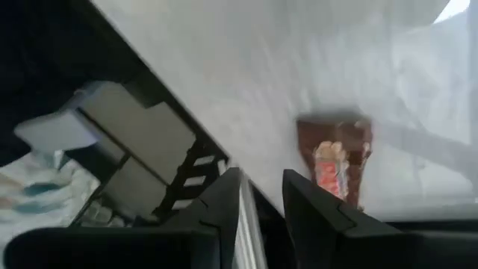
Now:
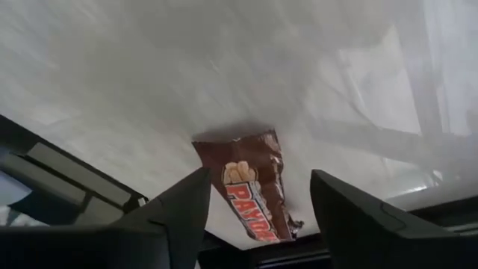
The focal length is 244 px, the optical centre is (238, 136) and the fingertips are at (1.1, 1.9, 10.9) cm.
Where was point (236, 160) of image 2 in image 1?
[333, 140]
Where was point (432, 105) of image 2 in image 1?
out of view
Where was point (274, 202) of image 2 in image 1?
[355, 182]
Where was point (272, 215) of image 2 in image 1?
[349, 192]
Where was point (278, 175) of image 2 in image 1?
[364, 160]
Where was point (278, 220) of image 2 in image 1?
[353, 197]
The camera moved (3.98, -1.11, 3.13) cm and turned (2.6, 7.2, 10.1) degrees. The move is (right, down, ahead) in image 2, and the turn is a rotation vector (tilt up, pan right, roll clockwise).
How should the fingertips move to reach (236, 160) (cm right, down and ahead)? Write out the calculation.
In image 1: (333, 140)
Lens distortion: small
Corrected for the turn = (333, 140) rotated by (-2.6, -7.2, -10.1) degrees = (300, 137)
Disparity in x = 300 - 236 = 64 px
Pixels from centre = 300 - 238 = 62 px
Depth = (focal length * move right - pixels from centre * move ahead) / disparity = (244 * 3.98 - 62 * 3.13) / 64 = (971.12 - 194.06) / 64 = 777.06 / 64 = 12.1 cm
Right of the camera = (x - centre x) * depth / focal length = (236 - 238) * 12.1 / 244 = -0.1 cm
Down from the camera = (y - centre y) * depth / focal length = (160 - 136) * 12.1 / 244 = 1.2 cm
Offset = (right, down, depth) - fingertips = (-0.1, 1.2, 12.1) - (1.1, 1.9, 10.9) = (-1.2, -0.7, 1.2) cm
Would closing now pinch that exact spot? maybe
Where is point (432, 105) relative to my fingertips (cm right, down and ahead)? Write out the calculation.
In image 1: out of view, so can't triangulate
Depth: about 10.8 cm
Right of the camera = (x - centre x) * depth / focal length = (432 - 238) * 10.8 / 244 = 8.6 cm
Down from the camera = (y - centre y) * depth / focal length = (105 - 136) * 10.8 / 244 = -1.4 cm
Offset = (right, down, depth) - fingertips = (8.6, -1.4, 10.8) - (1.1, 1.9, 10.9) = (7.5, -3.3, -0.1) cm
Would closing now pinch that exact spot? no
